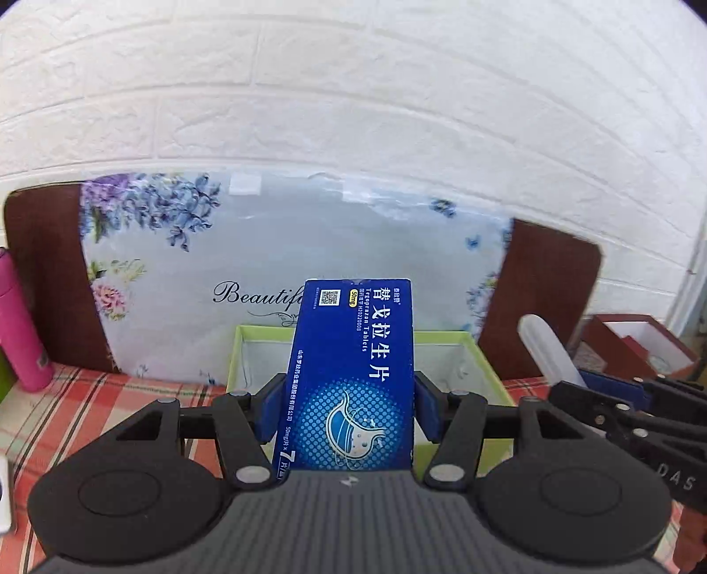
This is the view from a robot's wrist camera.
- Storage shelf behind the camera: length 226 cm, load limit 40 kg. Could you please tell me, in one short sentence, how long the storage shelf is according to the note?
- The storage shelf is 226 cm long.
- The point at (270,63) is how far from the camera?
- 25.1 cm
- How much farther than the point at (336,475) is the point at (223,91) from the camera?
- 19.5 cm
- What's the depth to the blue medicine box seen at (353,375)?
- 13.0 cm
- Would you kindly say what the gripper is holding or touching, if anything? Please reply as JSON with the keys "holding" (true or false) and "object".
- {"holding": true, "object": "blue box with Chinese writing"}
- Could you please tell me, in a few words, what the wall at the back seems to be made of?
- White-painted brick or brick-textured panels
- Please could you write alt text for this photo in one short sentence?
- A black robotic gripper holds up a blue tablet box above a table with a plaid cloth, in front of a white brick-patterned wall.
